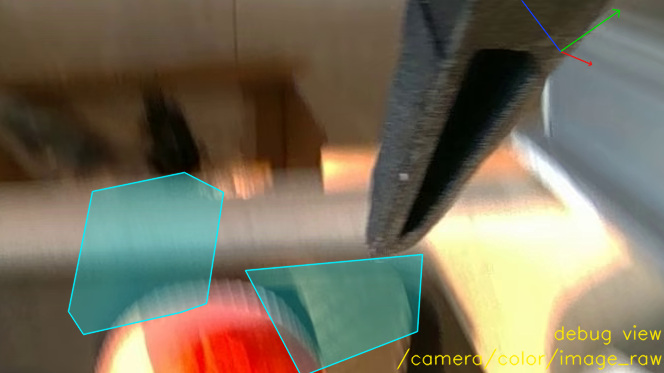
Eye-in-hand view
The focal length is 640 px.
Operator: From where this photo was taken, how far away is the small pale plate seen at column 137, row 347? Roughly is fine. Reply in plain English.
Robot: The depth of the small pale plate seen at column 137, row 347 is 28 centimetres.
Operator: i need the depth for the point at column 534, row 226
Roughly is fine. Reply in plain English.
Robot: The point at column 534, row 226 appears at a camera distance of 31 centimetres.
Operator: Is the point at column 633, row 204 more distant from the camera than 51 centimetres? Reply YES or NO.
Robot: NO.
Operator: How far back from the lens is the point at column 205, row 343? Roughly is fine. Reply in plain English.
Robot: The point at column 205, row 343 lies at roughly 27 centimetres from the camera.
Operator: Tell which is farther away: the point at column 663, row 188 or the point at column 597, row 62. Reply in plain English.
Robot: Checking the point at column 663, row 188 against the point at column 597, row 62, the farther from the camera turns out to be the point at column 597, row 62.
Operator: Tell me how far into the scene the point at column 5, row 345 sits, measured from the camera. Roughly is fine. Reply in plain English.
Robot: The point at column 5, row 345 is at a depth of 28 centimetres.
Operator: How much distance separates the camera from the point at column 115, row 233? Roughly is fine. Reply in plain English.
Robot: The point at column 115, row 233 sits 27 centimetres from the camera.
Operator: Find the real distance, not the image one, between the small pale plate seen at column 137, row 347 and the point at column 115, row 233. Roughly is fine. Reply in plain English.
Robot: Going straight from the small pale plate seen at column 137, row 347 to the point at column 115, row 233 covers 5 centimetres.
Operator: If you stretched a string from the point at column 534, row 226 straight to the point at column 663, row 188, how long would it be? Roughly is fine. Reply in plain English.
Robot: The vector from the point at column 534, row 226 to the point at column 663, row 188 has a length of 6 centimetres.
